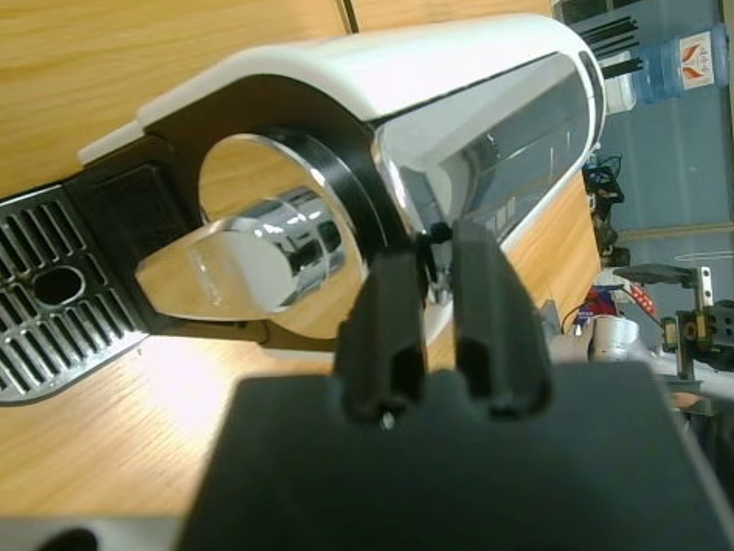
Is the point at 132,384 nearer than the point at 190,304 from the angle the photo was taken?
No

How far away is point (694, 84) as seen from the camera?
2.00 meters

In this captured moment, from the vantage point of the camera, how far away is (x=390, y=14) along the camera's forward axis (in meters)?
0.46

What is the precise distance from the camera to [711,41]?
6.255 ft

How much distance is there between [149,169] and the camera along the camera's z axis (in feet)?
0.58

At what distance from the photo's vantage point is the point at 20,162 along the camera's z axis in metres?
0.24

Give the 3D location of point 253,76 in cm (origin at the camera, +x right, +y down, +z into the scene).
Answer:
(-3.0, -5.3, 12.9)

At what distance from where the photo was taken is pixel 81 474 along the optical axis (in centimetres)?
25.4

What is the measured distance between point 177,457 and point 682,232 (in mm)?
2810

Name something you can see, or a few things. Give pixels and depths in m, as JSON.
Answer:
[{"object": "chrome spout", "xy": [253, 264], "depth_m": 0.119}]

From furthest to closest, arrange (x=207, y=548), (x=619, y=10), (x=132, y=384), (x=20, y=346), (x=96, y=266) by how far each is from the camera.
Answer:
1. (x=619, y=10)
2. (x=132, y=384)
3. (x=96, y=266)
4. (x=20, y=346)
5. (x=207, y=548)

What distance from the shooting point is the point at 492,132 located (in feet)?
0.47

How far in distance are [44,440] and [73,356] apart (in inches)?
1.90

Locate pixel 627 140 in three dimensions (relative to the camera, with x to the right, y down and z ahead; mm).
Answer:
(1412, -736, 2350)

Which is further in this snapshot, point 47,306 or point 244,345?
point 244,345

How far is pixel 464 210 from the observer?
12.8 cm

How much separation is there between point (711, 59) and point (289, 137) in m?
2.59

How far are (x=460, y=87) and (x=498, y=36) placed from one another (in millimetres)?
59
